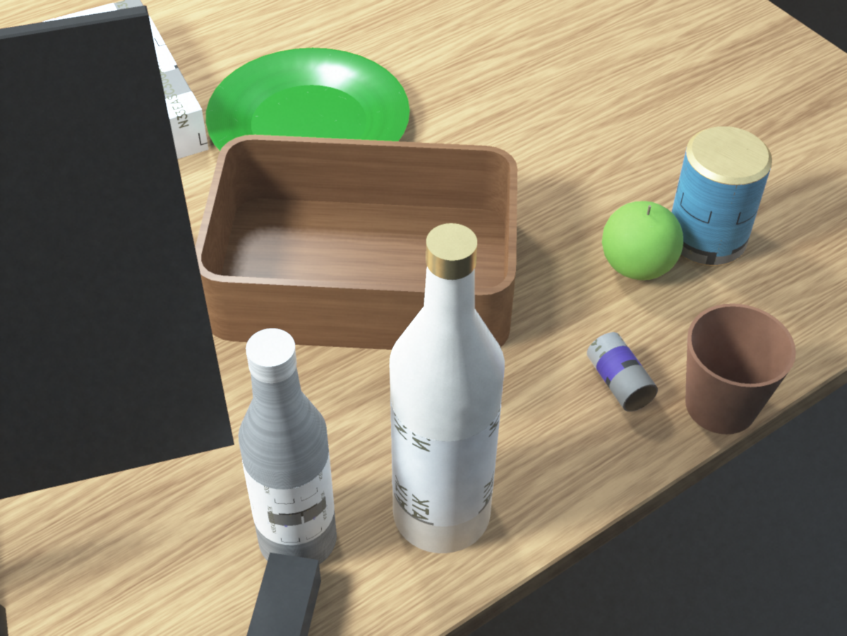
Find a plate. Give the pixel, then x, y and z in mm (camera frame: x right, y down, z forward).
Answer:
(308, 98), at (-119, -228, 1244)

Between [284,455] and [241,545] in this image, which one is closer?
[284,455]

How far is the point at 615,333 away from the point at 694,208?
14.2 centimetres

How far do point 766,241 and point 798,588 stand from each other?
0.709 metres

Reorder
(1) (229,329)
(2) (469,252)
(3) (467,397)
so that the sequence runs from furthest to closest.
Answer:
(1) (229,329) > (3) (467,397) > (2) (469,252)

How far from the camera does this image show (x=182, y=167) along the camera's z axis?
46.50 inches

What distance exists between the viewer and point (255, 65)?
1258 millimetres

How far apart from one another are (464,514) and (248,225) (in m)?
0.394

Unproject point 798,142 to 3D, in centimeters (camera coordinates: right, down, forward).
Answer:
(38.0, -17.8, 121.2)

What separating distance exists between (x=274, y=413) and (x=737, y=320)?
0.410 meters

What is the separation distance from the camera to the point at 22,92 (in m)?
0.595

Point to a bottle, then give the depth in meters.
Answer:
(286,455), 0.786 meters

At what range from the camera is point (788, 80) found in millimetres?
1276

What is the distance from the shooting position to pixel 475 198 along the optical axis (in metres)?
1.133

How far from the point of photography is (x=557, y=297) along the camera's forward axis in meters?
1.076

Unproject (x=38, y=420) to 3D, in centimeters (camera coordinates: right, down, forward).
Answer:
(-25.2, 6.7, 78.4)

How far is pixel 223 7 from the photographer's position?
1.352 meters

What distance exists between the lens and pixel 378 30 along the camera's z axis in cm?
132.7

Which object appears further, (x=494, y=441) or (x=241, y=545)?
(x=241, y=545)
